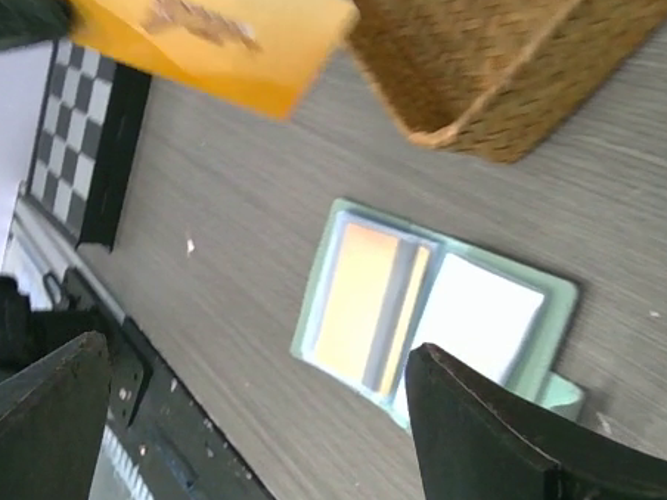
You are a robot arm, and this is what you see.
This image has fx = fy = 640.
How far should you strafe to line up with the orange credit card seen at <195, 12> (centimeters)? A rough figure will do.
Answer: From here, 2 centimeters to the left.
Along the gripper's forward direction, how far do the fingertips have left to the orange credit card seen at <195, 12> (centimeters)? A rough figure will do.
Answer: Approx. 8 centimeters.
